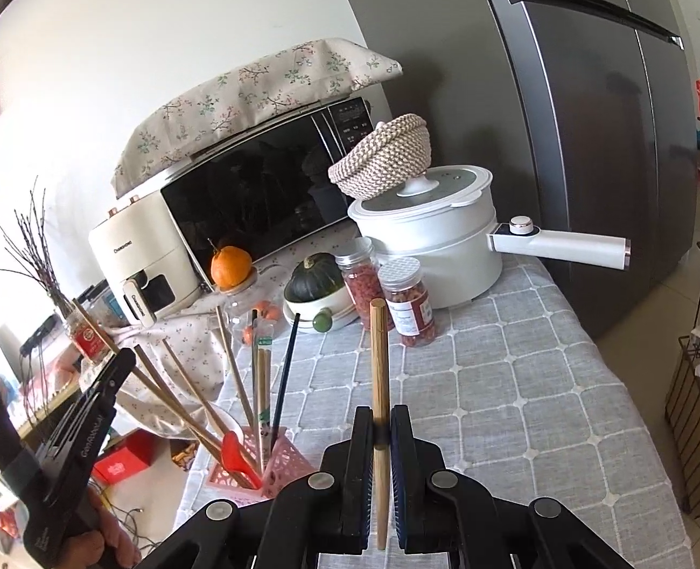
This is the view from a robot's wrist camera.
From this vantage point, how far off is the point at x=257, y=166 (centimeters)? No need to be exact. 61
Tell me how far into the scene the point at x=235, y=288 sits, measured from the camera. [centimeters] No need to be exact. 58
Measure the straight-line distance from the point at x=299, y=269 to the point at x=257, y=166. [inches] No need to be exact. 9
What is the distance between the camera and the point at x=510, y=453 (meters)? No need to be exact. 0.27
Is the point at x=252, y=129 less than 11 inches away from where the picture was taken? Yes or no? No
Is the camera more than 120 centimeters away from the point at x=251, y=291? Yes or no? No
